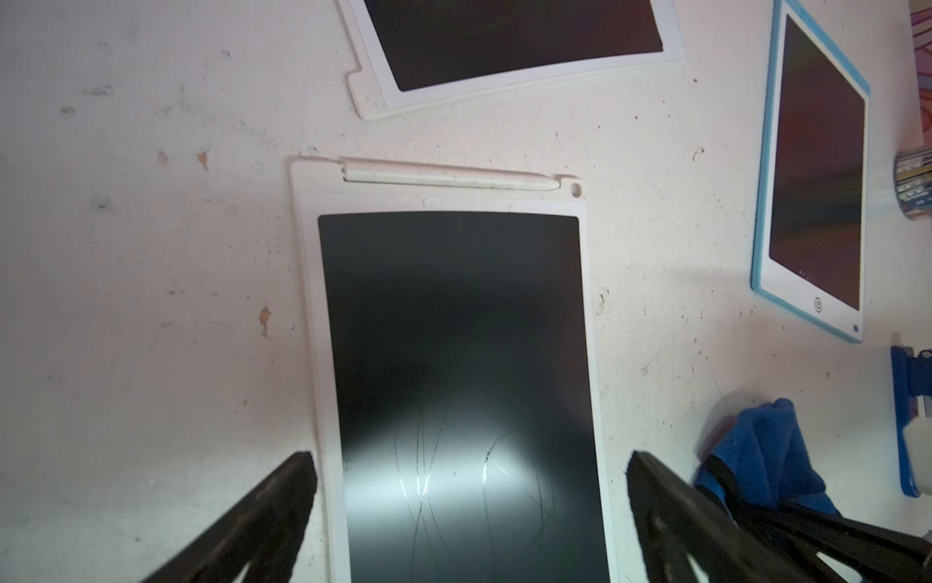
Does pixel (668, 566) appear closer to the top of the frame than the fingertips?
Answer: no
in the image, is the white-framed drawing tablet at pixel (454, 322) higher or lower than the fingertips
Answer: higher
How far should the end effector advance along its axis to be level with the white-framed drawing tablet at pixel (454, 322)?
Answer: 7.5 centimeters
